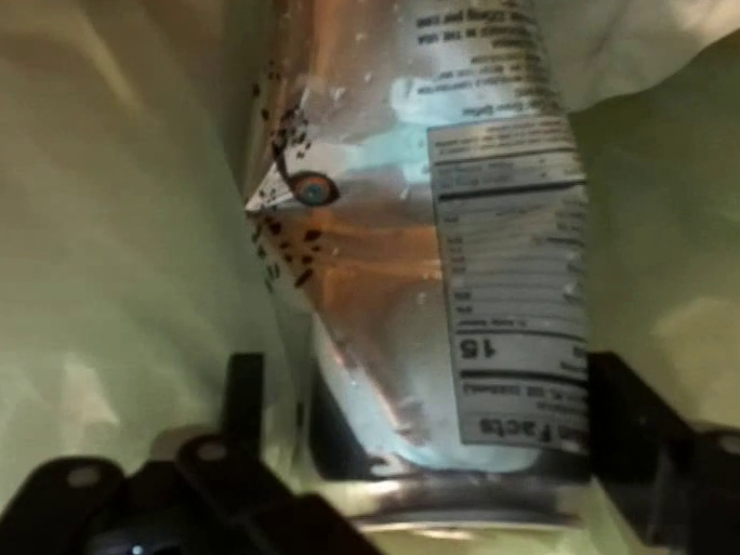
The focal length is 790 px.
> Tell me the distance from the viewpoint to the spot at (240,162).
about 17.7 cm
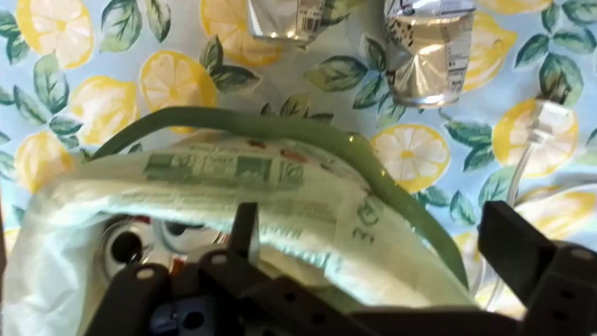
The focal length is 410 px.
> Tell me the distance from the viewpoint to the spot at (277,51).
about 36.7 cm
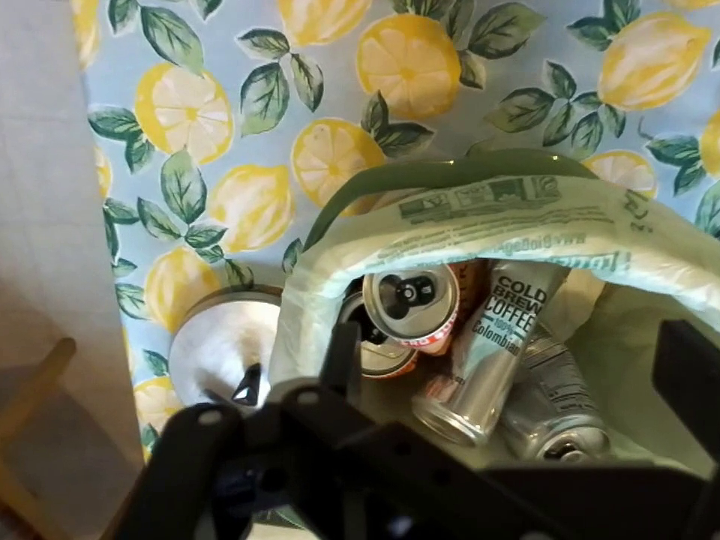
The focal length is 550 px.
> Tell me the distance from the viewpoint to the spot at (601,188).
about 26.9 cm
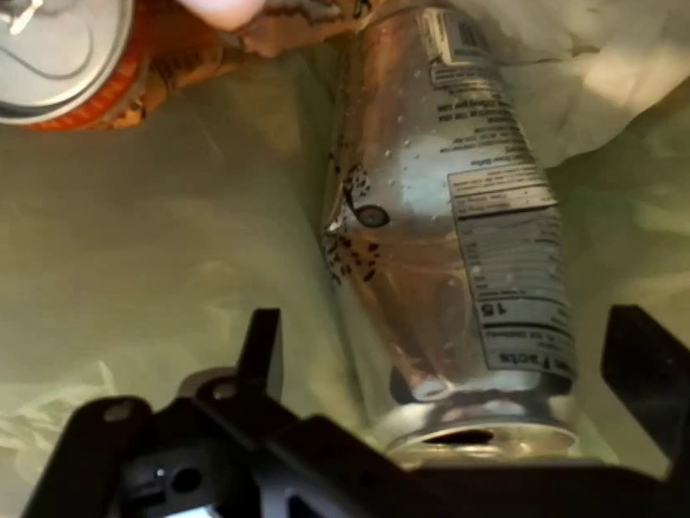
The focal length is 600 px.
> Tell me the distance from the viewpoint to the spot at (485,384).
about 15.4 cm
